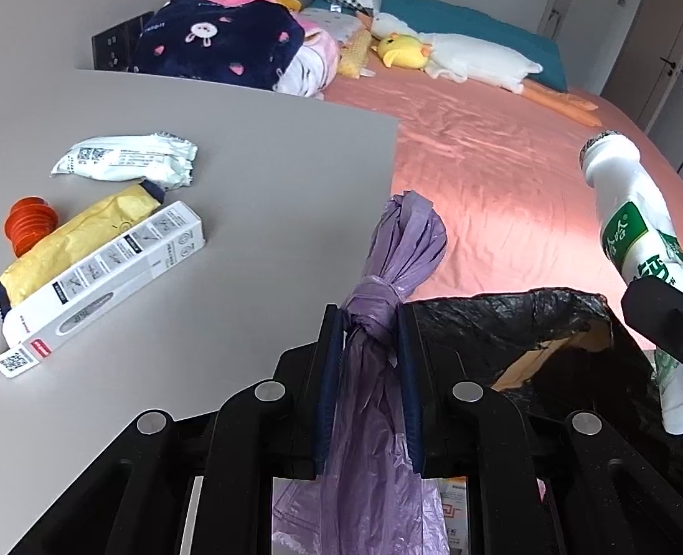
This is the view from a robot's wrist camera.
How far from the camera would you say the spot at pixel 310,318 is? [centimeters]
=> 23.4 centimeters.
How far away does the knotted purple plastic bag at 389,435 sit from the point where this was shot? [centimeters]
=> 9.4 centimeters.
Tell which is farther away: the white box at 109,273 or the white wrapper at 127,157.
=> The white wrapper.
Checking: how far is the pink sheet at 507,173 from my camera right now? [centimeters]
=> 93.1 centimeters.
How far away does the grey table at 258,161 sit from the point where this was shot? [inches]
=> 12.8 inches.
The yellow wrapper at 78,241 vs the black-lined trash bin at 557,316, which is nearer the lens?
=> The yellow wrapper.
